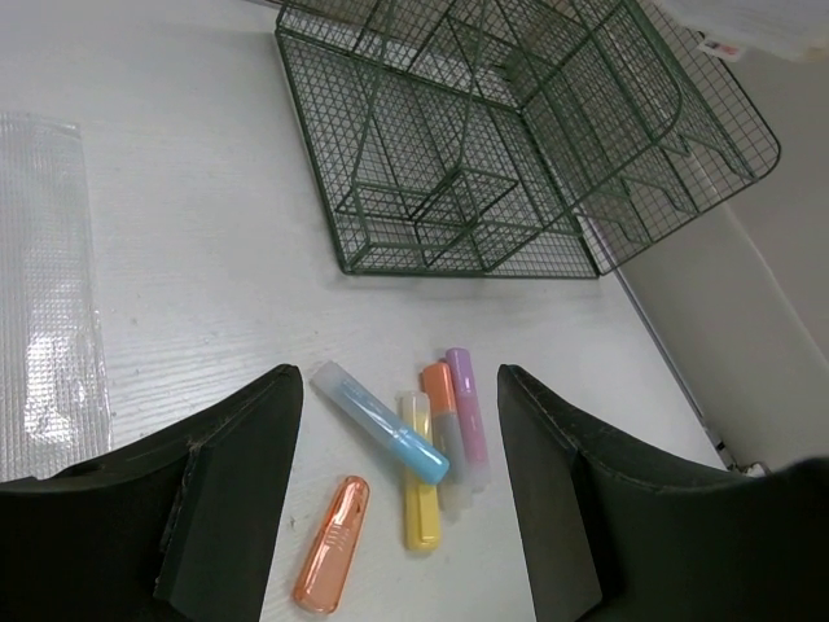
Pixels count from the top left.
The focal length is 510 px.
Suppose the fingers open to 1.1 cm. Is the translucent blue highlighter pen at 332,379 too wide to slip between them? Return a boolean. True
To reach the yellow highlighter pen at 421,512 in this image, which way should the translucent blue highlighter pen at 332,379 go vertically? down
